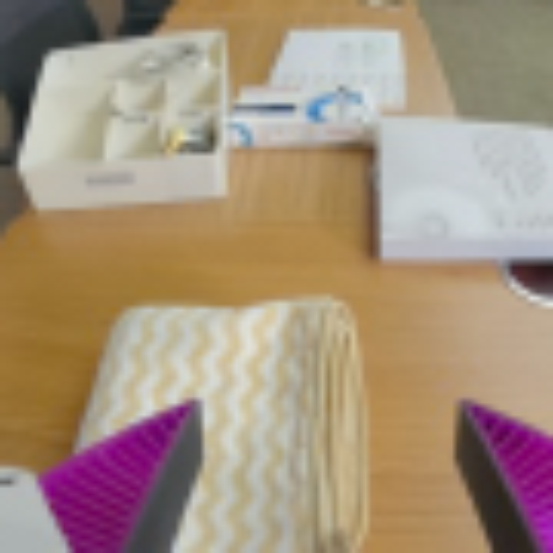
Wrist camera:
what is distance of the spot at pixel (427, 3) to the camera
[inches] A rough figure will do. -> Close to 124 inches.
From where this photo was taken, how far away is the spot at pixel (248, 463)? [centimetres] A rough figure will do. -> The camera is 26 centimetres from the spot at pixel (248, 463).
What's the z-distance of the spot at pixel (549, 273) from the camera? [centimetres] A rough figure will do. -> 41 centimetres or so.
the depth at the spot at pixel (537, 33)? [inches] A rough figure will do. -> It's roughly 107 inches from the lens.
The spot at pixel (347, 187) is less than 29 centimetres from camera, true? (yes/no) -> No.
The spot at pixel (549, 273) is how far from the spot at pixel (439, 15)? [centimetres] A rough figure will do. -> About 311 centimetres apart.
